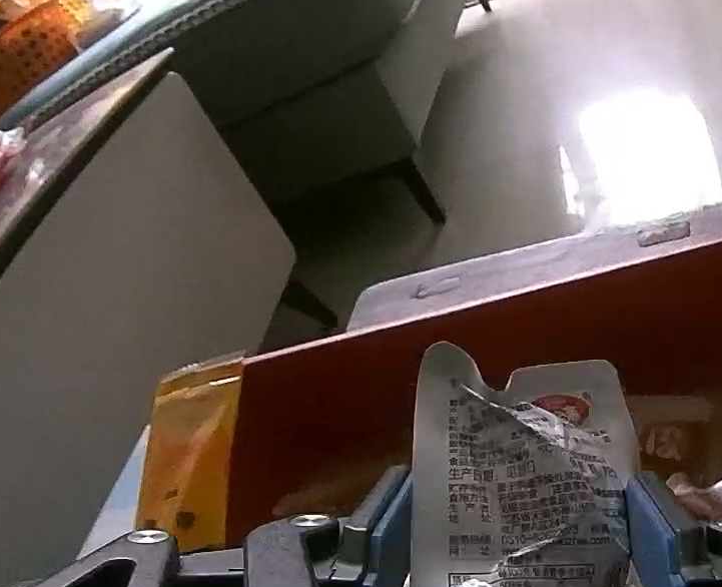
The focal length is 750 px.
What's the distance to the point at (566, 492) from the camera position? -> 4.9 inches
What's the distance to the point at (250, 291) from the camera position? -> 31.4 inches
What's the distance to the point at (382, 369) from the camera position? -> 12.8 inches
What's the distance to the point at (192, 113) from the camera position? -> 30.1 inches
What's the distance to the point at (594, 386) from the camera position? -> 5.5 inches
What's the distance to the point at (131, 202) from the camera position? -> 26.0 inches
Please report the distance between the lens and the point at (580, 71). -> 46.5 inches
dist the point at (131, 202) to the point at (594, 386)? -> 23.3 inches
